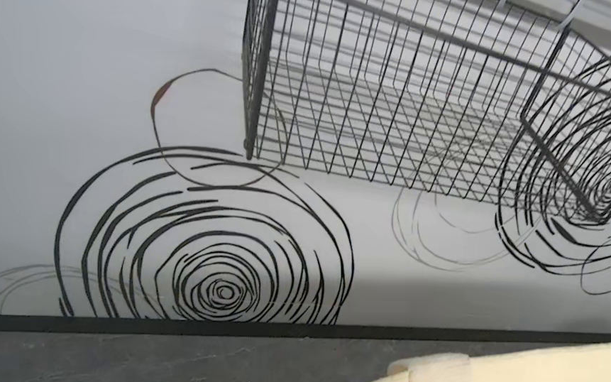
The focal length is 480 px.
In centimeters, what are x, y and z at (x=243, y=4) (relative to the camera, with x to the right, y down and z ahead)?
(-4.4, -13.7, 42.2)

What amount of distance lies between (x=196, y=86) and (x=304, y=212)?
6.45 inches

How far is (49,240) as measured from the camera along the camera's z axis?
0.53 metres

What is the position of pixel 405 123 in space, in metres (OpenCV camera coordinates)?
(0.105, -0.063, 0.486)

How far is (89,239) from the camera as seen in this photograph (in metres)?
0.53

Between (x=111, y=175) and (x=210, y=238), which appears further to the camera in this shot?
(x=210, y=238)

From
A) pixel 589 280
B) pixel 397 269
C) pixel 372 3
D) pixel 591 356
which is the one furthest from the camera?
pixel 589 280

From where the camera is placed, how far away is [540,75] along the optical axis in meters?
0.42

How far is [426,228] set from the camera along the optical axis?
0.57 meters

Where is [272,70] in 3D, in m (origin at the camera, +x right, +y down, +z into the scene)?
(-0.024, -0.097, 0.455)

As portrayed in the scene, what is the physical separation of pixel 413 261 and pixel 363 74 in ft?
0.82

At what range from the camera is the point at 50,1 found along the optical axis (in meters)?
0.42

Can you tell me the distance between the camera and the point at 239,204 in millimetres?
529

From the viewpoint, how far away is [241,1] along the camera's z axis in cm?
42.0

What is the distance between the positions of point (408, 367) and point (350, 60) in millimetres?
291

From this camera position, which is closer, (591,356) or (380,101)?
(591,356)

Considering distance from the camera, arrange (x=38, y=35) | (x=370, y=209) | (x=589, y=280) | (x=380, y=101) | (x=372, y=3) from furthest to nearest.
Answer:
1. (x=589, y=280)
2. (x=370, y=209)
3. (x=380, y=101)
4. (x=38, y=35)
5. (x=372, y=3)

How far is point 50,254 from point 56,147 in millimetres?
116

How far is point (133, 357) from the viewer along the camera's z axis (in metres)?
0.51

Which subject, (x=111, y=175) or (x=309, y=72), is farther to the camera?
(x=111, y=175)

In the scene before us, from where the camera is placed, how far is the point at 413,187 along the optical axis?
531mm

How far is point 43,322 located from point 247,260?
0.21m

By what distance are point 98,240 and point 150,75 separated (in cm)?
18.1
